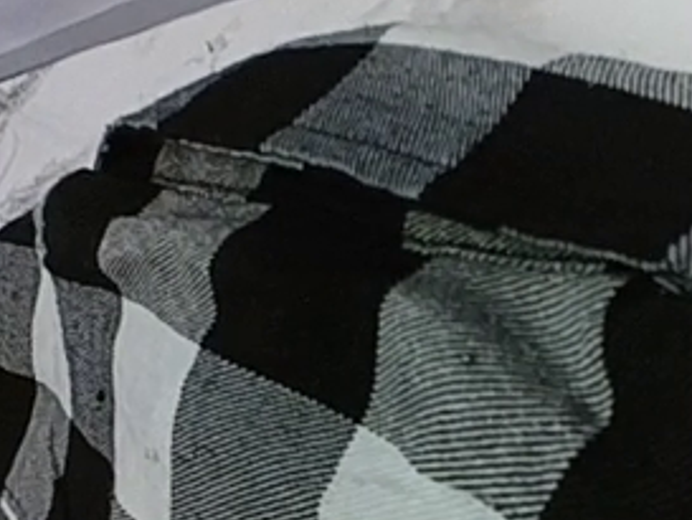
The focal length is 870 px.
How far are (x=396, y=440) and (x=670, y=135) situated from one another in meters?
0.05

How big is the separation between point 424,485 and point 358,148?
5.2 cm

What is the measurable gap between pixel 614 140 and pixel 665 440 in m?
0.04

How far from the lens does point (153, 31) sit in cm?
29.9

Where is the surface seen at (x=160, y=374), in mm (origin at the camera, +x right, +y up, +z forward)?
(-34, -20, 158)

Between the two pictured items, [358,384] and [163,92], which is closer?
[358,384]

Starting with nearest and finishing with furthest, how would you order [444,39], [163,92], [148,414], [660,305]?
[660,305]
[444,39]
[148,414]
[163,92]

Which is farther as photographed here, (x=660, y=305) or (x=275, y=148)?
(x=275, y=148)

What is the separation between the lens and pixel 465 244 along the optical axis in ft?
0.37

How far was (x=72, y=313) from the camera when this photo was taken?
20.0cm

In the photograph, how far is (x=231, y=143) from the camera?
0.504ft

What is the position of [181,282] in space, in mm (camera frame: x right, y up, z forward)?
(-30, -4, 155)

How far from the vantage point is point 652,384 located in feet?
0.29

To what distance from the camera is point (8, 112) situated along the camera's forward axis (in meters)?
0.42

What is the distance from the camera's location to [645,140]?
0.10 meters

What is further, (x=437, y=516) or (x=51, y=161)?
(x=51, y=161)

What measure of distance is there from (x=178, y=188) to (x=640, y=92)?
0.10 m

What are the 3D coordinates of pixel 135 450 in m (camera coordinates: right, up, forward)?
(-0.042, -0.036, 0.166)

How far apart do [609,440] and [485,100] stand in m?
0.05

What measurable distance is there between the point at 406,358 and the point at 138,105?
19.5cm

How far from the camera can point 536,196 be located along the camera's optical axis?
0.351 feet

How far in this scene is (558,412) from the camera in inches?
3.76

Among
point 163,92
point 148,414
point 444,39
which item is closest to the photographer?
point 444,39
